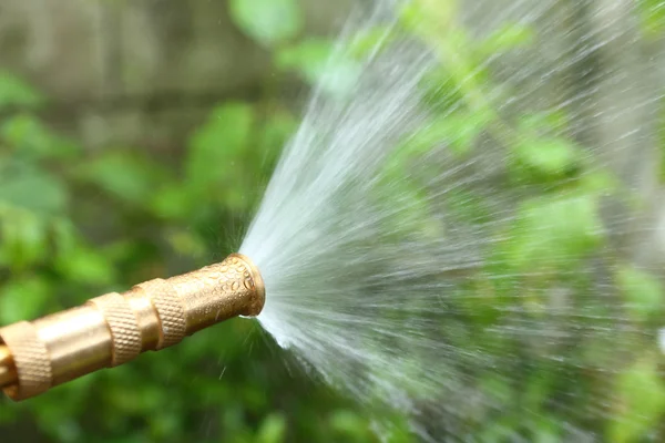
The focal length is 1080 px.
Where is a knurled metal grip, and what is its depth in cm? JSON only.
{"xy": [120, 327], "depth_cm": 42.4}
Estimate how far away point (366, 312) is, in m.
0.541
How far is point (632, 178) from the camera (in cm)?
52.4
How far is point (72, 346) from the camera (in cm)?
41.5
